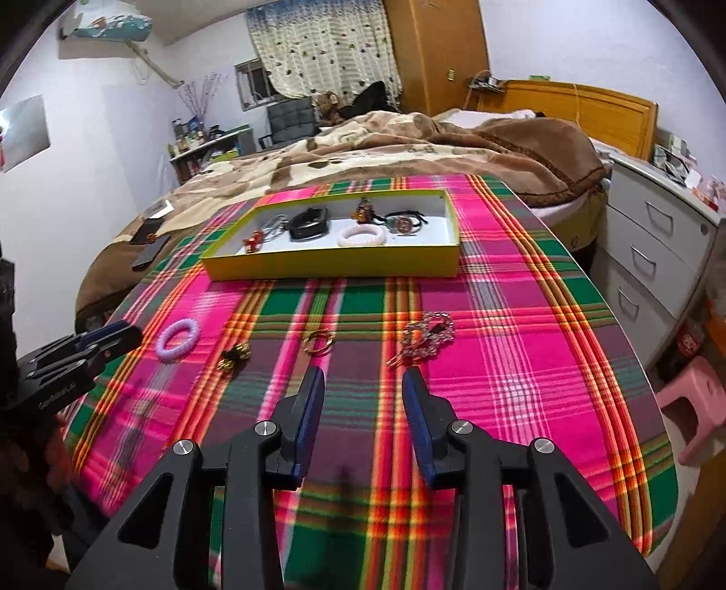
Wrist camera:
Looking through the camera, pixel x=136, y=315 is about 28 centimeters away.
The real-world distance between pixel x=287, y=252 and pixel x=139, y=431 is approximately 21 centimeters.
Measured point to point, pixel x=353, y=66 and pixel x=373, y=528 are 301 centimeters apart.
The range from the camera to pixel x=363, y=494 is 12 centimeters.
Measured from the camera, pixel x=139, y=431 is 15 centimeters away.
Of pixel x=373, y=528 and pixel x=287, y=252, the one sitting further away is pixel x=287, y=252.
